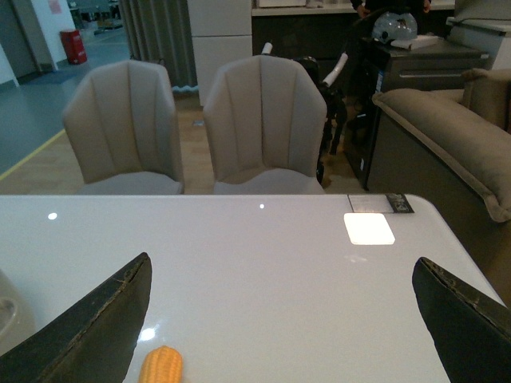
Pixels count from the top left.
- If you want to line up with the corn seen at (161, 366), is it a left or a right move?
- Left
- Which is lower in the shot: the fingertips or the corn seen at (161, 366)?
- The corn seen at (161, 366)
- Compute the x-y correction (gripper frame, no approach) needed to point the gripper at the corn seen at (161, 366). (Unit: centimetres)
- Left: 11.6cm and down: 28.2cm
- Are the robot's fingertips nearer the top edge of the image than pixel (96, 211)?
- No
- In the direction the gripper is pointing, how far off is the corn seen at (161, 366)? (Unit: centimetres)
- Approx. 13.8cm
